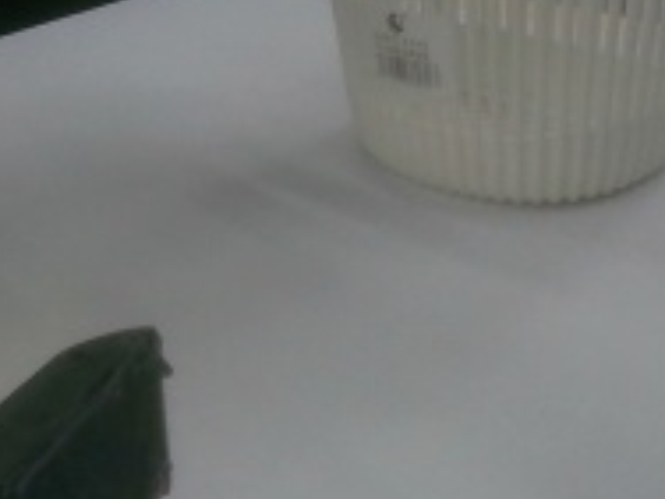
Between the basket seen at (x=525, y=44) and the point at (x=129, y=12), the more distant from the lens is the point at (x=129, y=12).
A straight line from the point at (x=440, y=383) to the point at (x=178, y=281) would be 0.11 m long.
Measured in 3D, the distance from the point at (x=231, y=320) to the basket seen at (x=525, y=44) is 0.14 m.
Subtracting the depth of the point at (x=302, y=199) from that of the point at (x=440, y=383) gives -0.10 m.
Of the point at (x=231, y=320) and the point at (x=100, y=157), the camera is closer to the point at (x=231, y=320).
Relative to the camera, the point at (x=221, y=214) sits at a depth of 0.33 m.
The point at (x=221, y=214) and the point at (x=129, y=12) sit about 0.32 m from each other.
